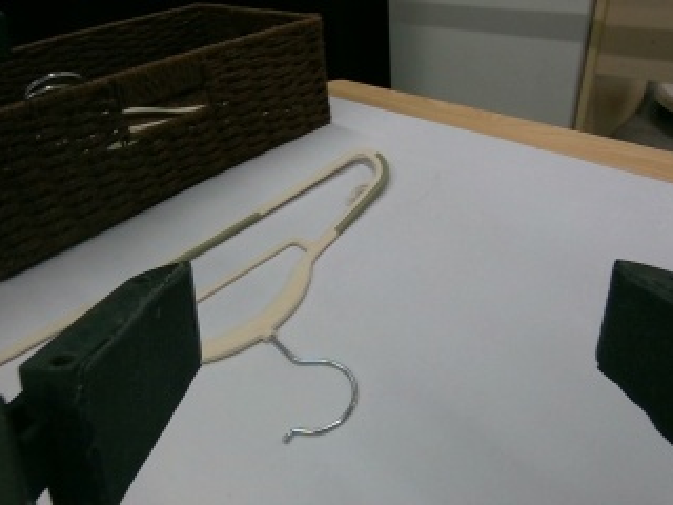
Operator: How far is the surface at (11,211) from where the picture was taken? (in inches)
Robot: 14.3 inches
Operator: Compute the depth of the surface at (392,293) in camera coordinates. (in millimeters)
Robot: 308 millimeters
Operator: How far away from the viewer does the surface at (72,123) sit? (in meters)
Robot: 0.370 meters
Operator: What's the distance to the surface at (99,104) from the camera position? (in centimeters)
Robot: 37.7 centimeters
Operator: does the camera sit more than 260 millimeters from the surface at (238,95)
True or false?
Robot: true
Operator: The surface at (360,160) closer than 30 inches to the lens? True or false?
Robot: true
